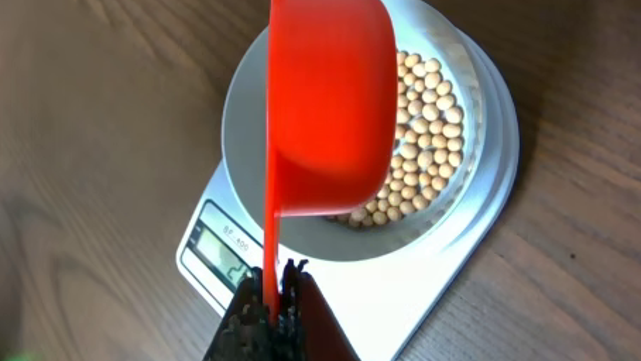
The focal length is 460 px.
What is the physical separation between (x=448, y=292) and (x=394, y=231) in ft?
0.213

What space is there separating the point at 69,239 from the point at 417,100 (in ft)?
1.100

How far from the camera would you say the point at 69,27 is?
1.345ft

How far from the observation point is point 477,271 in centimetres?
25.0

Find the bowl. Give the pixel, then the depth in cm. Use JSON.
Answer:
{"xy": [242, 137], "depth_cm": 22.6}

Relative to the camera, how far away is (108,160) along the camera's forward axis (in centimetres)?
37.7

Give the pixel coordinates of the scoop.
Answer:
(332, 96)

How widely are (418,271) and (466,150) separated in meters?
0.069

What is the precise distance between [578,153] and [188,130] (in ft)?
0.811

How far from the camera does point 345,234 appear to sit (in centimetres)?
22.4

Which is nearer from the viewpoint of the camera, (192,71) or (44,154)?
(192,71)

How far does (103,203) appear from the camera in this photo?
376 millimetres

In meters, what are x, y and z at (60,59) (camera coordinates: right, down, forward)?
(-0.255, -0.118, 0.414)

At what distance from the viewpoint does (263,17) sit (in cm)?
31.4

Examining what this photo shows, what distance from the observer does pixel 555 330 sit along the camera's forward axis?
236 millimetres

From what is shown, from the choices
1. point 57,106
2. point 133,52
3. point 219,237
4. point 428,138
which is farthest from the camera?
point 57,106

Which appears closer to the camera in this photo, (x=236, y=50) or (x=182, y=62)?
(x=236, y=50)

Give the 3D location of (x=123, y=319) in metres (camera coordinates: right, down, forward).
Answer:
(-0.159, 0.112, 0.360)

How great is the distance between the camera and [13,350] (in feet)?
1.391
